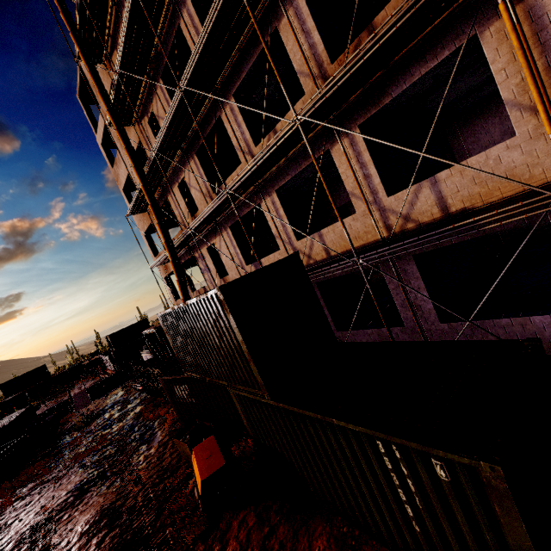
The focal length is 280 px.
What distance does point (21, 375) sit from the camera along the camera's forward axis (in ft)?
149

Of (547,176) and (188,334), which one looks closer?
(547,176)

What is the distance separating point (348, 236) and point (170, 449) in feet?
35.7

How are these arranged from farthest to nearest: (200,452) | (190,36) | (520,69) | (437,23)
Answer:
(190,36), (200,452), (437,23), (520,69)

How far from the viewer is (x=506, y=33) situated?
5246 millimetres

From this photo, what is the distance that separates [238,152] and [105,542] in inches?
527

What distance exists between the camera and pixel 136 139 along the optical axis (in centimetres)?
1783

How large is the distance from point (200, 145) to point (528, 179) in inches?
490

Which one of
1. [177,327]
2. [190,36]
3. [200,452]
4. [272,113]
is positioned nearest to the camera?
[200,452]

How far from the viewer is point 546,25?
4.89 m

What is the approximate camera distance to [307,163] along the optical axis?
9.37 meters

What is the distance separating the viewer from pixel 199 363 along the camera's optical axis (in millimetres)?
8781

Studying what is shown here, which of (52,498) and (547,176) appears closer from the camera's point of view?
(547,176)

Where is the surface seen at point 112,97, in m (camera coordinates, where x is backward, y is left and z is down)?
(-14.20, 8.41, -9.17)

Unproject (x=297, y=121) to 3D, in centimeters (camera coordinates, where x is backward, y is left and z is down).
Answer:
(-708, -56, -395)

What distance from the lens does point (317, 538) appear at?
5.32 metres

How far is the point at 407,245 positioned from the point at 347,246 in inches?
129

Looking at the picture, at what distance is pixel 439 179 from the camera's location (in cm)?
686

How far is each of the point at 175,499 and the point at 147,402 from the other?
12.1m

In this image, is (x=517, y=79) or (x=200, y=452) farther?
(x=200, y=452)

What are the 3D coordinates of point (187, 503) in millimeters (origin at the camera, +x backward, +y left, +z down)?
(-7621, 2441, 6299)

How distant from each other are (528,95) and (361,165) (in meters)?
3.66

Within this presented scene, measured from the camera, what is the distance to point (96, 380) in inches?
1521
